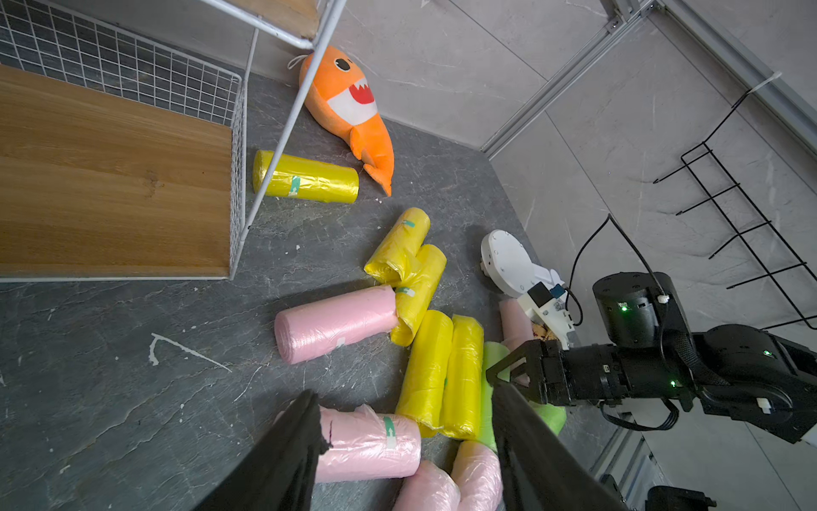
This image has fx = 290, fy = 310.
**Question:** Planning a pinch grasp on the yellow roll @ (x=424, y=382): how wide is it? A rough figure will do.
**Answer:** 5 cm

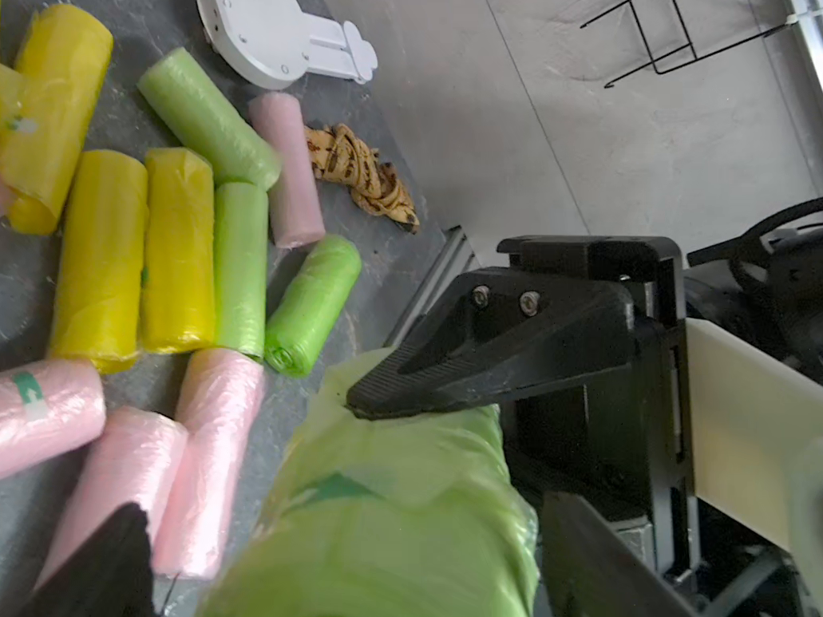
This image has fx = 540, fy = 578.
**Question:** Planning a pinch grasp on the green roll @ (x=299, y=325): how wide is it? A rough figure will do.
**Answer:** 5 cm

